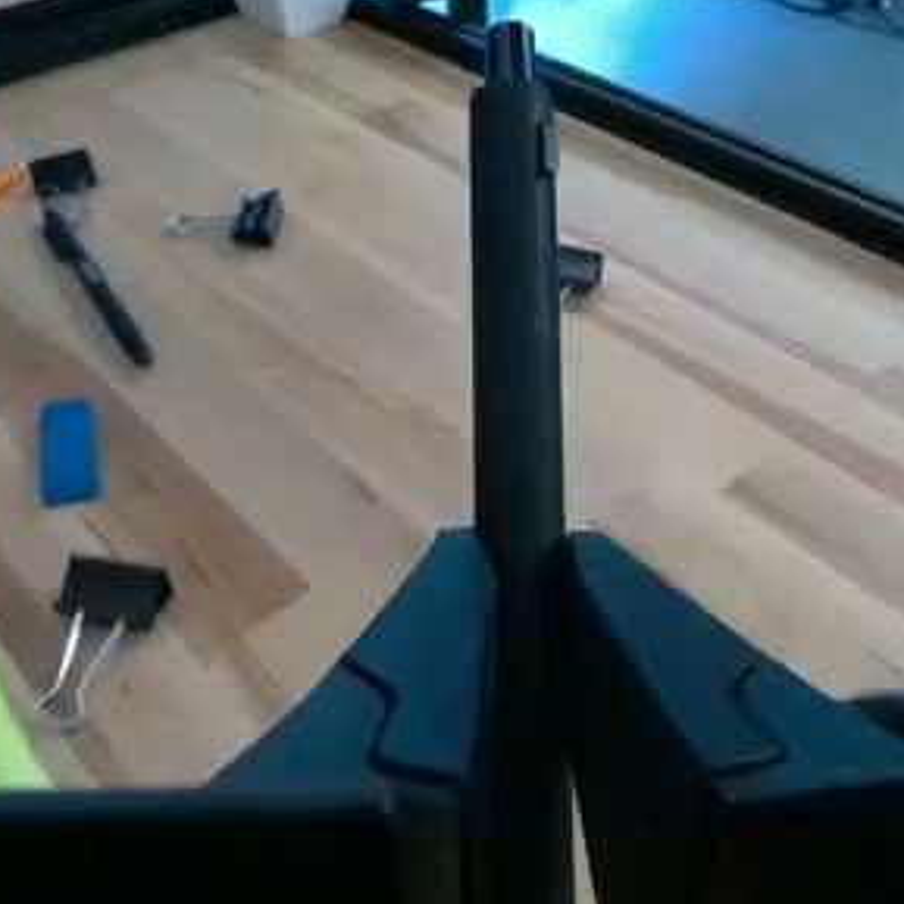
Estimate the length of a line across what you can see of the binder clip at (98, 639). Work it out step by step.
True size: about 5.4 cm
Opposite edges: (66, 730), (125, 565)
Apparent size = sqrt((125 - 66)^2 + (730 - 565)^2) = 175 px
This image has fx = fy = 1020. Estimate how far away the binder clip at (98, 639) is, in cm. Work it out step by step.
Depth = focal length * true size / apparent size = 1020 * 5.4 / 175 = 31.5 cm
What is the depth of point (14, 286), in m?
0.473
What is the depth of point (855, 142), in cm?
248.6
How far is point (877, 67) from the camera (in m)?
2.817
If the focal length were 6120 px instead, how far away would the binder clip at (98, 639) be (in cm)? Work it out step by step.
Depth = focal length * true size / apparent size = 6120 * 5.4 / 175 = 188.8 cm
